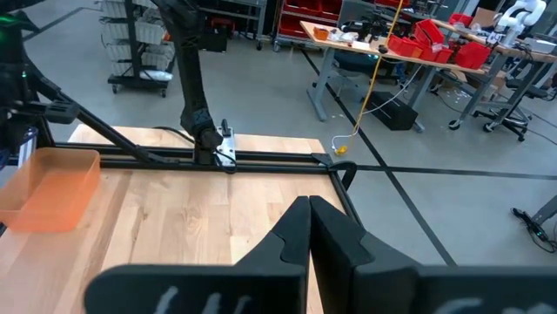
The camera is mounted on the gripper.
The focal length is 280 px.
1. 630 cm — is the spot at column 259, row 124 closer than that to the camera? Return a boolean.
true
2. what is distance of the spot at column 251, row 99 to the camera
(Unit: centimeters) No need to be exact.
289
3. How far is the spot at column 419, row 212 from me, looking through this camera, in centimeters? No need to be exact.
202
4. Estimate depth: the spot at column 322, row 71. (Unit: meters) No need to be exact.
2.87
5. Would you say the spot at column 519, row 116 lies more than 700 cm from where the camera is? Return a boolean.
false
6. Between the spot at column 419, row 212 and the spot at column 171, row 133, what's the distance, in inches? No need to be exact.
72
